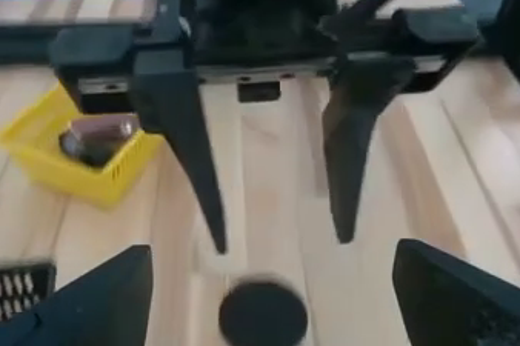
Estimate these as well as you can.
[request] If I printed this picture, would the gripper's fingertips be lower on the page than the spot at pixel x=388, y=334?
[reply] No.
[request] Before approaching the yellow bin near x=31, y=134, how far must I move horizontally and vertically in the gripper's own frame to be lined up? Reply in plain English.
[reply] To line the gripper up with the yellow bin near x=31, y=134 in its own frame, it should move 7.6in to the left and 2.5in down.
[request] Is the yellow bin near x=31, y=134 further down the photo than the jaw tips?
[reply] No.
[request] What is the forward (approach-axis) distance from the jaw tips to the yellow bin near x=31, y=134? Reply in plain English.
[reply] In the gripper's forward direction, the gap from the tips to the yellow bin measures 13.2in.
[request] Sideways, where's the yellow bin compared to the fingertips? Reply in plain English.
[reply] Centering the tool tip on the yellow bin calls for a sideways translation of 7.6in to the left.
